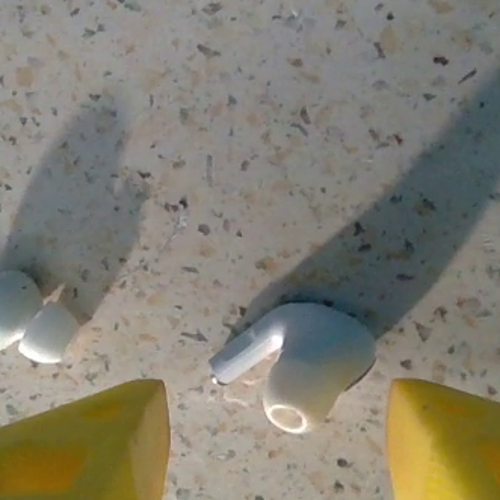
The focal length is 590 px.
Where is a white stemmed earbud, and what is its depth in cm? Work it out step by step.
Location: (328, 351)
Opposite edges: (264, 392), (338, 311)
Apparent size = sqrt((338 - 264)^2 + (392 - 311)^2) = 110 px
Actual size: about 1.9 cm
Depth = focal length * actual size / apparent size = 590 * 1.9 / 110 = 10.2 cm
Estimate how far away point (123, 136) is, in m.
0.115
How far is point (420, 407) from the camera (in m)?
0.078
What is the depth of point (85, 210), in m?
0.121
